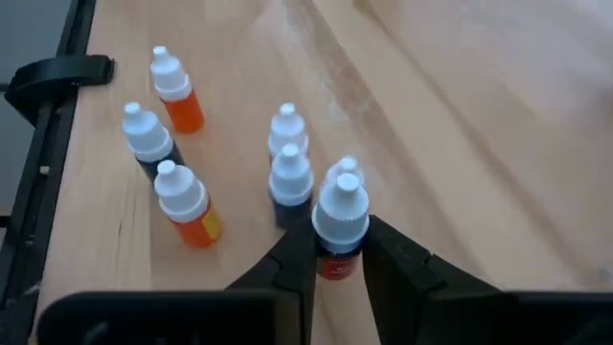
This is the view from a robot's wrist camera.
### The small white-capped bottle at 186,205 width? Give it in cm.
1.7 centimetres

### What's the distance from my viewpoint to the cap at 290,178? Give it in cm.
11.6 centimetres

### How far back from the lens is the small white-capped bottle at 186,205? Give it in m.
0.118 metres

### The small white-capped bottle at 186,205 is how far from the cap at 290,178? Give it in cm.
4.1 centimetres

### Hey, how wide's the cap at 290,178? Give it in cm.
1.6 centimetres

